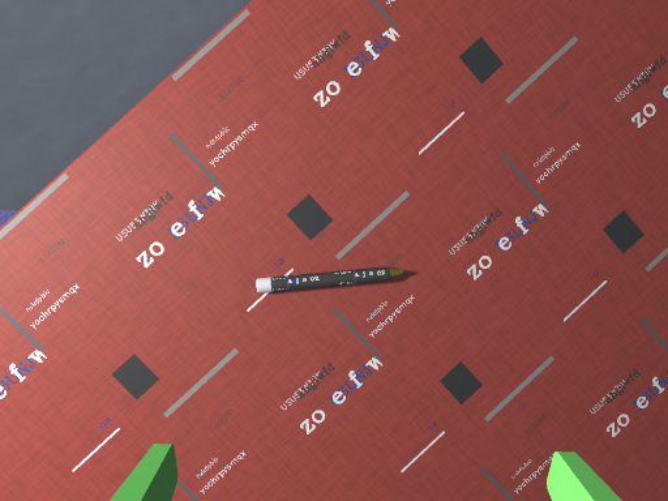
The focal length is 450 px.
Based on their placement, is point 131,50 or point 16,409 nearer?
point 16,409

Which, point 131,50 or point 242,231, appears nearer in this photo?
point 242,231

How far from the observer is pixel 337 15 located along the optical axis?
399 millimetres

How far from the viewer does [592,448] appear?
442 mm

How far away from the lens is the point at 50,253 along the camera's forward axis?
15.45 inches

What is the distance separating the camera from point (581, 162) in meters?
0.424

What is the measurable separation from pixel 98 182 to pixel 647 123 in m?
0.502

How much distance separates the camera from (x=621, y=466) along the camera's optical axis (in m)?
0.445

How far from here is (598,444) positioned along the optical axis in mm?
442

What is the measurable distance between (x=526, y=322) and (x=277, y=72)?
12.74 inches

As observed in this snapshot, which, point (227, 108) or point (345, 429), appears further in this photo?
point (345, 429)

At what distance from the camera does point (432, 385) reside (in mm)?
426

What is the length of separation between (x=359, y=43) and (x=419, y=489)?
1.361 feet

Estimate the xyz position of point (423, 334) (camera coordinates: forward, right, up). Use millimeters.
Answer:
(422, 83, -78)

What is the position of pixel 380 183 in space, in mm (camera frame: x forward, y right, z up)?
(410, 42, 61)

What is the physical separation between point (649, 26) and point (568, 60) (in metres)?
0.084

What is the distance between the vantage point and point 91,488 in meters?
0.407

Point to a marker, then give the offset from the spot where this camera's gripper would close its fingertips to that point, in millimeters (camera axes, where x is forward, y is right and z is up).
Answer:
(326, 279), offset (280, -14, 30)
